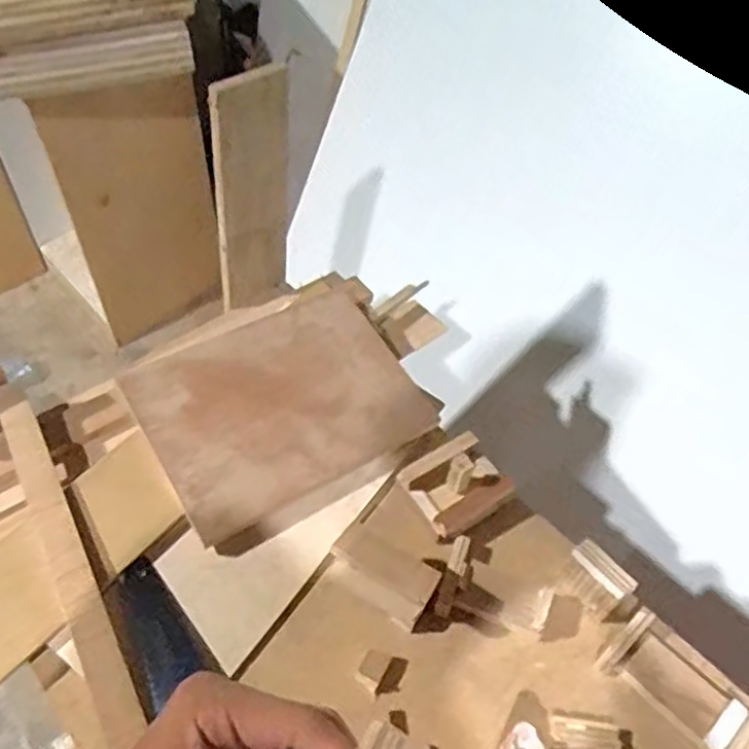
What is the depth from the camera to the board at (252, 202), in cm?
89.1
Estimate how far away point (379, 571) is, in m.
0.690
